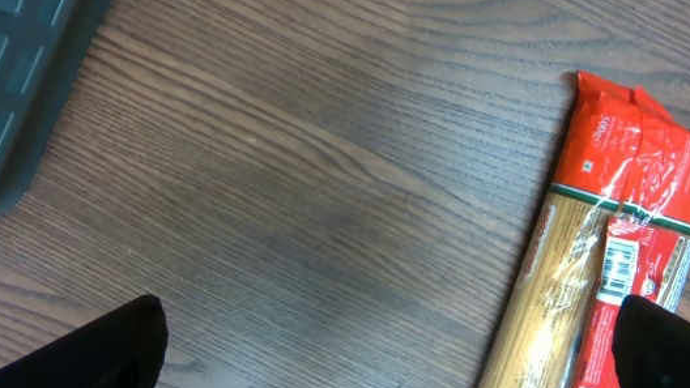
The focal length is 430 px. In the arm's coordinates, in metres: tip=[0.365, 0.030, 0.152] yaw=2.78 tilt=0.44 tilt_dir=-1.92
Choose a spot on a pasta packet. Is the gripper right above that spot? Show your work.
Pasta packet: pixel (638, 166)
Spot straight below the gripper: (383, 220)
Gap right in the image ≈ 0.130 m
Gap up in the image ≈ 0.035 m
Image right, in the arm's axes = (cos(yaw), sin(yaw)) = (cos(2.78), sin(2.78)) = (-0.935, 0.354)
Image up, in the arm's axes = (-sin(yaw), cos(yaw)) = (-0.354, -0.935)
Move = gap right × image right + gap up × image up = 0.130 × (-0.935, 0.354) + 0.035 × (-0.354, -0.935) = (-0.134, 0.013) m
Target = tip + move = (0.365, 0.030) + (-0.134, 0.013) = (0.231, 0.043) m
Distance to move = √((-0.134)² + 0.013²) = 0.135 m
Lined up (within 0.02 m)? 0.135 ≥ 0.02, so no
